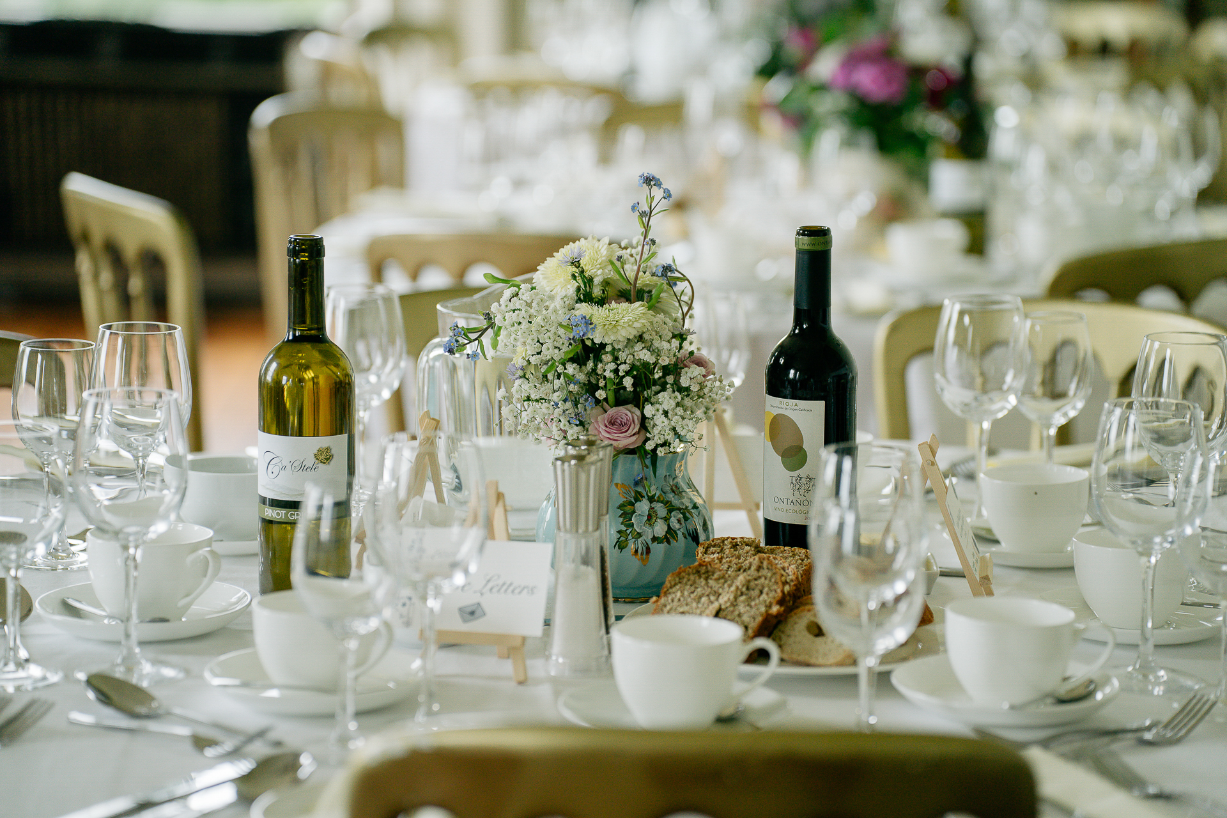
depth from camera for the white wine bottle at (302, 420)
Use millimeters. approximately 1613 mm
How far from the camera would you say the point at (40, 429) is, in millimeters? approximately 1670 mm
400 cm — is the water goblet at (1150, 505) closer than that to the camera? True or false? true
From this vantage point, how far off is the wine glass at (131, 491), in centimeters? approximately 146.9 cm
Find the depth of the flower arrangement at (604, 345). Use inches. approximately 62.1 in
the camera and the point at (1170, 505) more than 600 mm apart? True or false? true
